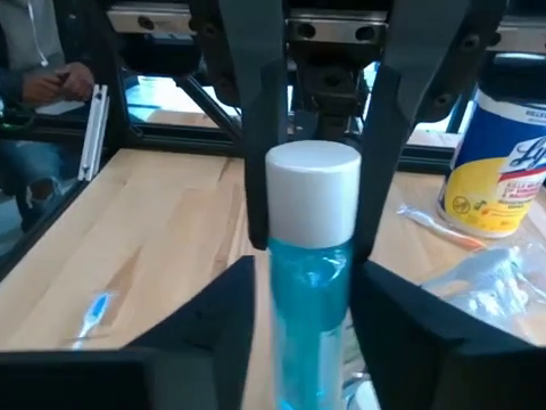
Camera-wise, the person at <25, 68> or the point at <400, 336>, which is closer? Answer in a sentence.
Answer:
In this photo, of the person at <25, 68> and the point at <400, 336>, the one closer to the camera is the point at <400, 336>.
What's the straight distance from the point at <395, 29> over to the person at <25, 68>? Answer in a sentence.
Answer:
The distance separating the point at <395, 29> and the person at <25, 68> is roughly 51.3 inches.
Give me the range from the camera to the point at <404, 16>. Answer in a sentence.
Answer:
The point at <404, 16> lies at roughly 3.9 inches from the camera.
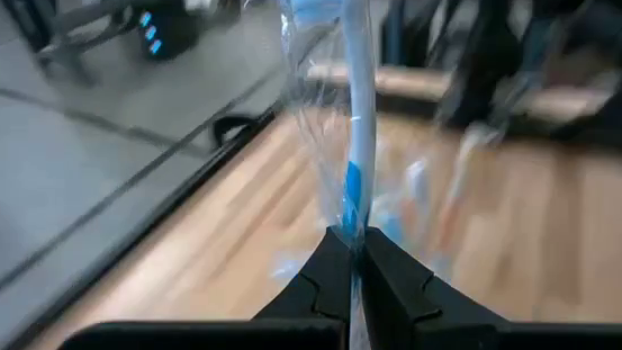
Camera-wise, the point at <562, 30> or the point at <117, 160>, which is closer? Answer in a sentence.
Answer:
In this photo, of the point at <562, 30> and the point at <117, 160>, the one closer to the camera is the point at <562, 30>.
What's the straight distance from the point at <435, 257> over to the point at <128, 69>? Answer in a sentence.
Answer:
The distance separating the point at <435, 257> and the point at <128, 69> is roughly 139.8 inches.
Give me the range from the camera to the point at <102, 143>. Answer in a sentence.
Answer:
The point at <102, 143> lies at roughly 96.8 inches from the camera.
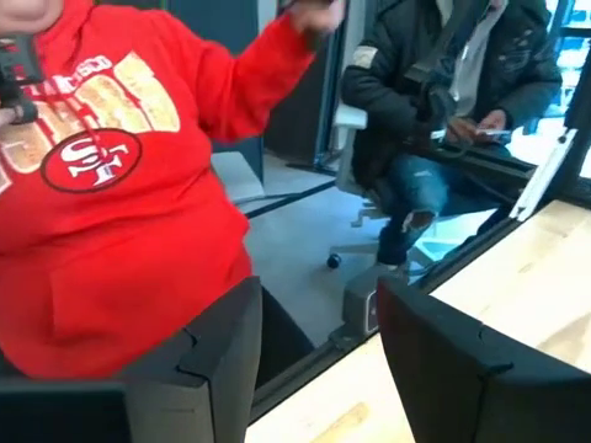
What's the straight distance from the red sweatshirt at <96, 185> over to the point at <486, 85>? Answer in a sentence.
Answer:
The distance separating the red sweatshirt at <96, 185> and the point at <486, 85> is roughly 47.6 inches.
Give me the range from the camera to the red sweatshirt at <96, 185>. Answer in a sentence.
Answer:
The red sweatshirt at <96, 185> lies at roughly 15.9 inches from the camera.
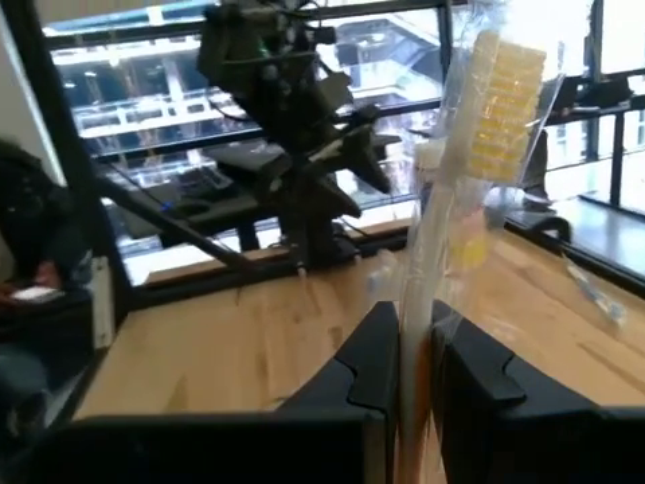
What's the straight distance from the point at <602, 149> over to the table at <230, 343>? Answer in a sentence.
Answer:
The distance separating the point at <602, 149> and the table at <230, 343> is roughly 156.5 inches.
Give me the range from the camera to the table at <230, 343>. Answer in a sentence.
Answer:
The table at <230, 343> lies at roughly 24.9 inches from the camera.
